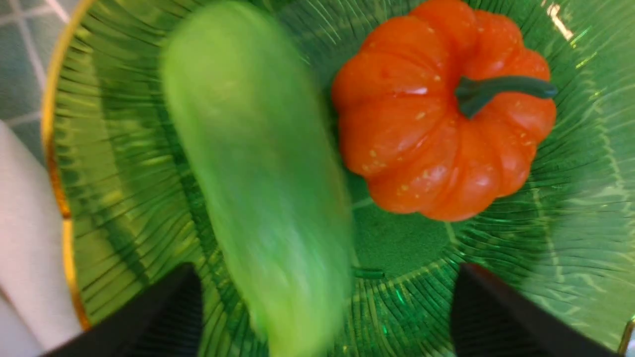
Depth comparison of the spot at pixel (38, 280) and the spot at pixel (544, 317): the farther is the spot at pixel (38, 280).
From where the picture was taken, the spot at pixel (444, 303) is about 8.1 in away.
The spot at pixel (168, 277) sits 4.1 in from the camera.
